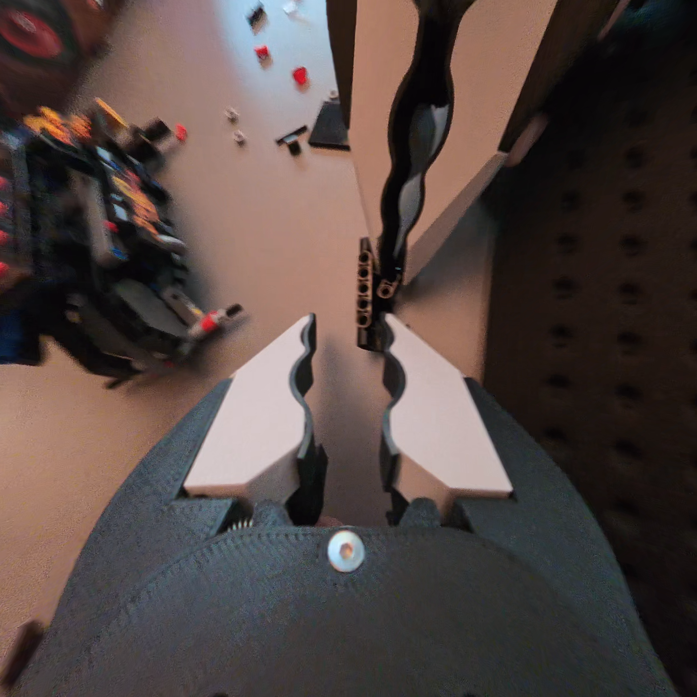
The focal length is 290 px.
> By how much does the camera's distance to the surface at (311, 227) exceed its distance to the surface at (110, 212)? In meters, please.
0.046 m
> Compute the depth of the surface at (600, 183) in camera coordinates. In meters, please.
0.132 m
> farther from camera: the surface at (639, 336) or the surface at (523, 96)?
the surface at (639, 336)
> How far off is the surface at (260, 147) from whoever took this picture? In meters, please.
0.203 m
